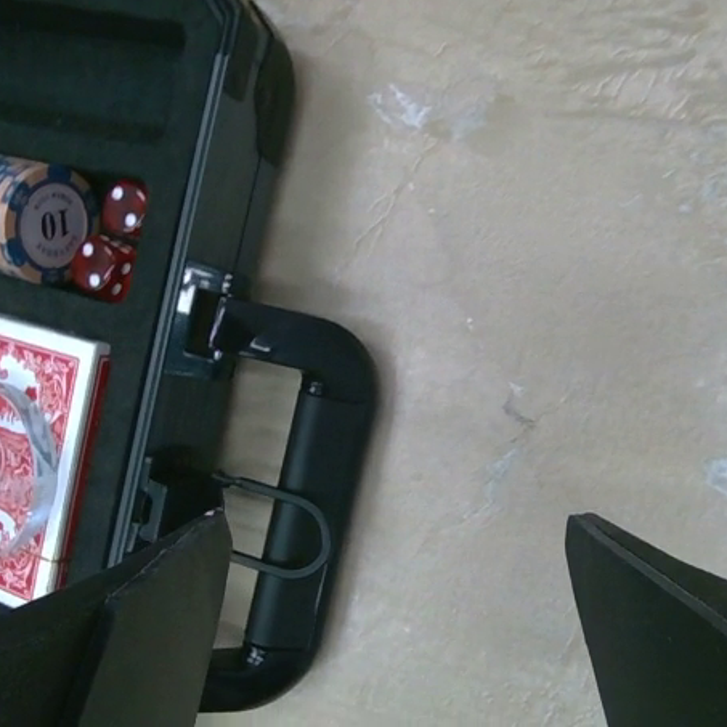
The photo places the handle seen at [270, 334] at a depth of 9 in.
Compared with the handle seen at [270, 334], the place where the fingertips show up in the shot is lower.
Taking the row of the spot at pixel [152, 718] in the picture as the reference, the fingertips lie above it.
